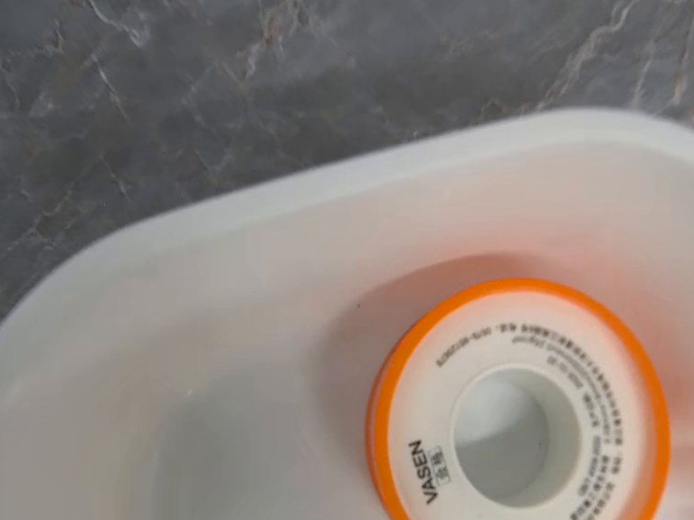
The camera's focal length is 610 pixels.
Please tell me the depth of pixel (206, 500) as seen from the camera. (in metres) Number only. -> 0.150
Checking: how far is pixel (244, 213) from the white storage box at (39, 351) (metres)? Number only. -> 0.040
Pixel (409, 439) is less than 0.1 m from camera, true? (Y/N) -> N
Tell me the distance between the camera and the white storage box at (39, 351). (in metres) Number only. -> 0.103
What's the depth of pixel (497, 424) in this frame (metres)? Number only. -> 0.143
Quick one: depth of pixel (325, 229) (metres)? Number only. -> 0.116
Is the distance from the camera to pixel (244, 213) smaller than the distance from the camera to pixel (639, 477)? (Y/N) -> Y
